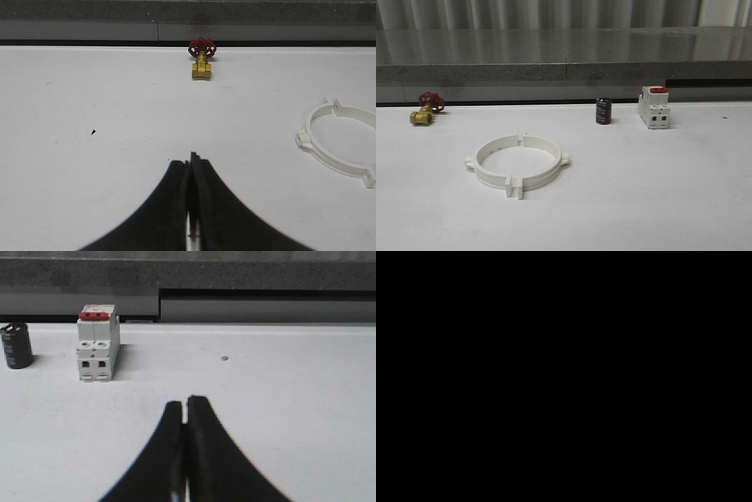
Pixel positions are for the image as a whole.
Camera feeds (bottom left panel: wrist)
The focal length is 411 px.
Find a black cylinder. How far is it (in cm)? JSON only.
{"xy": [18, 346], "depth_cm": 46.8}
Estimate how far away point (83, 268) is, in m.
0.531
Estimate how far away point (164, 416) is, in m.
0.099
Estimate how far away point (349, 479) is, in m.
0.341
